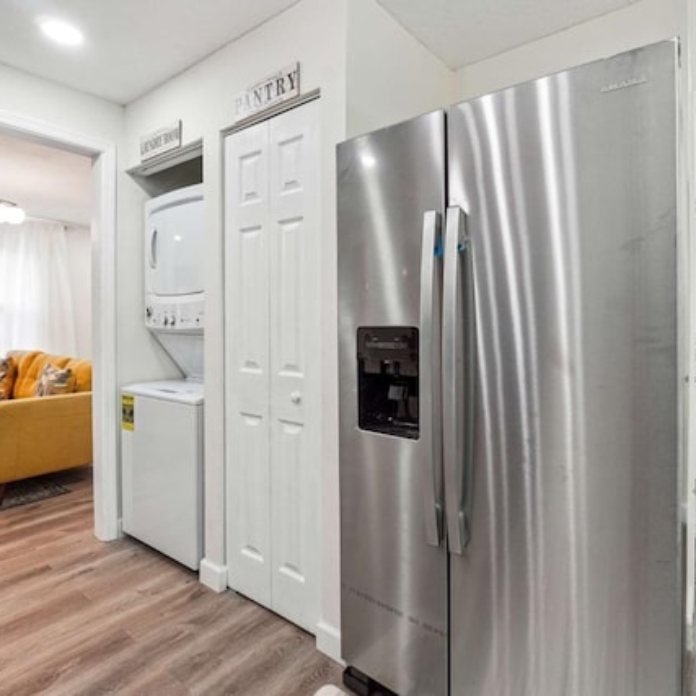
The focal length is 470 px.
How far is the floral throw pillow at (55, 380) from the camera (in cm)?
378.5
